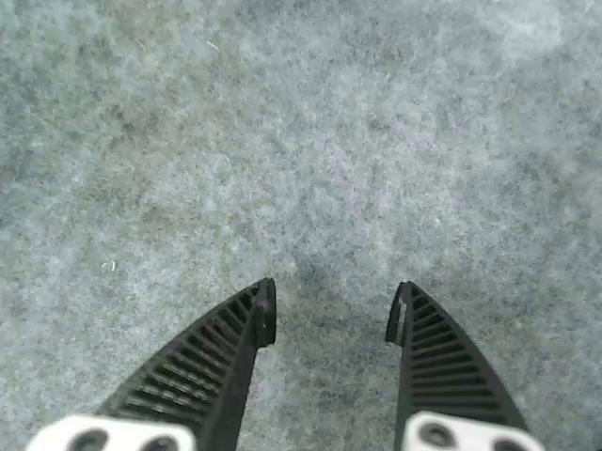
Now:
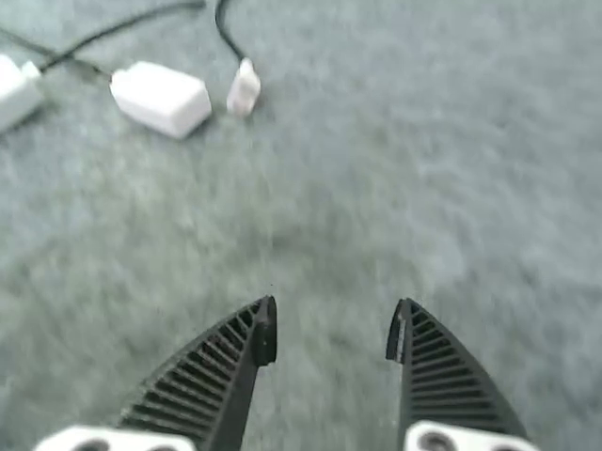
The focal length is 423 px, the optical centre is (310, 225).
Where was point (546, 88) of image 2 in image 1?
out of view
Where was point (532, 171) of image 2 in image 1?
out of view
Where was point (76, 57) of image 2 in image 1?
out of view
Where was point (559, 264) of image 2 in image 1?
out of view
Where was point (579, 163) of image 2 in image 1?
out of view
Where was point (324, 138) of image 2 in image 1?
out of view
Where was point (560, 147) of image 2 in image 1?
out of view
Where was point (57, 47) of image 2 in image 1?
out of view
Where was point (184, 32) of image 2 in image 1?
out of view
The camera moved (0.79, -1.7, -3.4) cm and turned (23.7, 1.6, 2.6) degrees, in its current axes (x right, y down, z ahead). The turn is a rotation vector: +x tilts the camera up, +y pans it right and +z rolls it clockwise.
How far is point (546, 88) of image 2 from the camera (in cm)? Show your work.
Same point in image 1: out of view, so can't triangulate
Estimated depth ≈ 26.2 cm
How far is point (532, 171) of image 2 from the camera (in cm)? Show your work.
Same point in image 1: out of view, so can't triangulate
Estimated depth ≈ 22.5 cm
